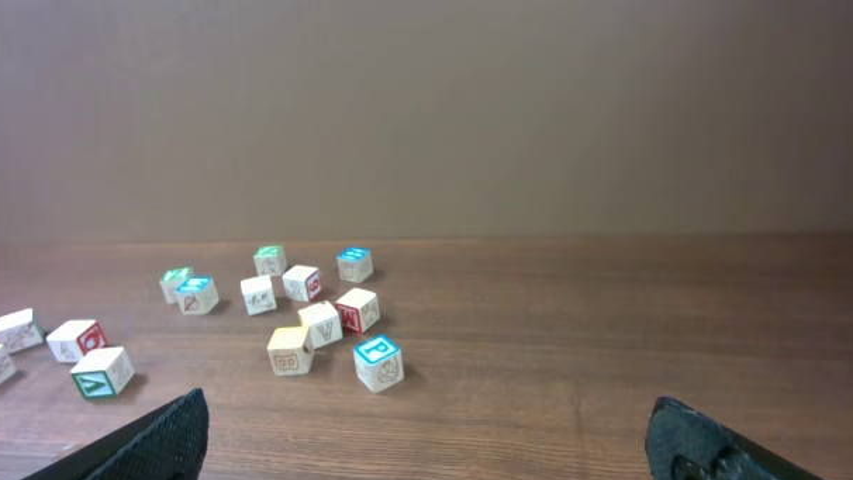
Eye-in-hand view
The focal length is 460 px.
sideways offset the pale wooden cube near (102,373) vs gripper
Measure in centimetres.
Left by 27 centimetres.

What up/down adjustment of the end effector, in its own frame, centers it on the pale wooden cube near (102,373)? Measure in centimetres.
Down by 18 centimetres.

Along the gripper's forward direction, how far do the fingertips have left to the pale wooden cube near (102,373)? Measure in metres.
0.23 metres.

